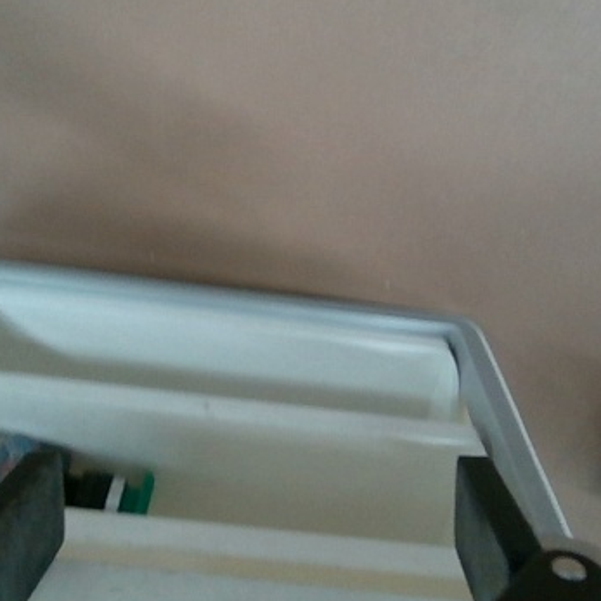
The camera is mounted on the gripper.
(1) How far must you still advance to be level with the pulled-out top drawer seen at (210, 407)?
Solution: 11.7 cm
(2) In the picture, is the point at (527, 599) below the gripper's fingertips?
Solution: Yep
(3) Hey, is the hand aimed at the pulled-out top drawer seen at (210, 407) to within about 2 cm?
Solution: Nope
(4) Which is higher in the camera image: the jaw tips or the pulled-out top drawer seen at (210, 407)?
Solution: The pulled-out top drawer seen at (210, 407)
